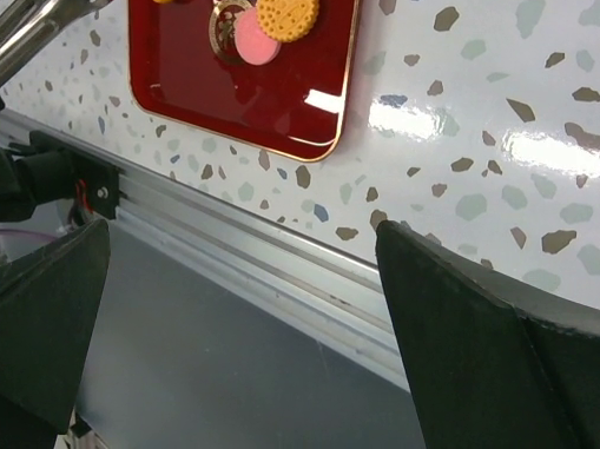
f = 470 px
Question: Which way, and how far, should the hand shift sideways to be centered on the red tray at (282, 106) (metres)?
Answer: Right: 0.030 m

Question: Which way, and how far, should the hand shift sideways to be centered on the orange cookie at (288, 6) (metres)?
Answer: Right: 0.031 m

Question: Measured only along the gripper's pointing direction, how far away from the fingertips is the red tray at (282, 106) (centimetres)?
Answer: Approximately 19.7 cm

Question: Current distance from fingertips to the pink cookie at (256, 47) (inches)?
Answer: Approximately 9.6 in

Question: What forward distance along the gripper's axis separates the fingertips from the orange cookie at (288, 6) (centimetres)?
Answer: Approximately 21.8 cm

